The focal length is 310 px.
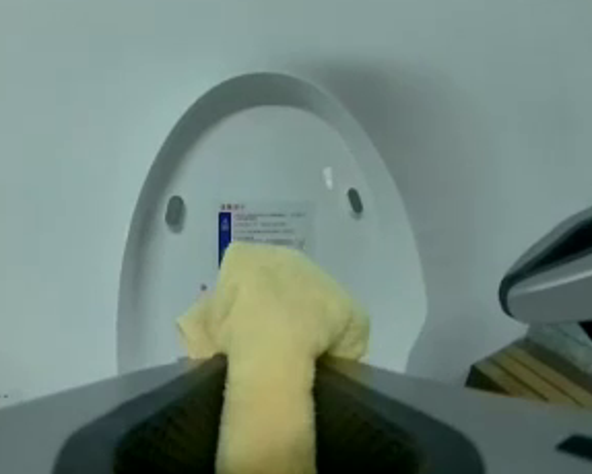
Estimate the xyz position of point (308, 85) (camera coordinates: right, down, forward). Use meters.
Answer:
(0.021, -0.208, 0.400)

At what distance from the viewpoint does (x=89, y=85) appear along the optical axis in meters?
0.34

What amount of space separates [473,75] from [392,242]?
456 millimetres

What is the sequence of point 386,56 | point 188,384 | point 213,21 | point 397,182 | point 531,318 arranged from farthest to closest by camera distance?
point 397,182
point 386,56
point 213,21
point 531,318
point 188,384

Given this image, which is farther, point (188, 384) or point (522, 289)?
point (522, 289)

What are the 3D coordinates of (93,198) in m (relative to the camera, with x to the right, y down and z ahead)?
(-0.294, -0.051, 0.395)

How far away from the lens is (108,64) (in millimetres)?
343

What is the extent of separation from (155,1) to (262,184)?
0.31m

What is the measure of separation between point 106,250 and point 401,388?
1.523 feet

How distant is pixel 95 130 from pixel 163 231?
181 millimetres

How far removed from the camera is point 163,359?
0.39 meters

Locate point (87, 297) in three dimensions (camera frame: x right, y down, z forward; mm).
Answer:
(-328, 105, 431)

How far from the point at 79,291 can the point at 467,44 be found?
893mm

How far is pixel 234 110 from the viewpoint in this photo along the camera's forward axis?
395mm

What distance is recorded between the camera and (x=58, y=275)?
0.41 metres

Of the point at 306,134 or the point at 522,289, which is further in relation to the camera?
the point at 306,134

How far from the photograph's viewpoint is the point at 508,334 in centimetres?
104.9

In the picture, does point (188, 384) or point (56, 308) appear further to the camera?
point (56, 308)

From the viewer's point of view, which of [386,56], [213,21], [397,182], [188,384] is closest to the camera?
[188,384]

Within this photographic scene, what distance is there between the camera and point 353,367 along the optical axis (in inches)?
4.11

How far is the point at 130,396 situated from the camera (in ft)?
0.24

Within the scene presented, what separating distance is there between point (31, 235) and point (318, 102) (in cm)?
47.8

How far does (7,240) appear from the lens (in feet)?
1.18
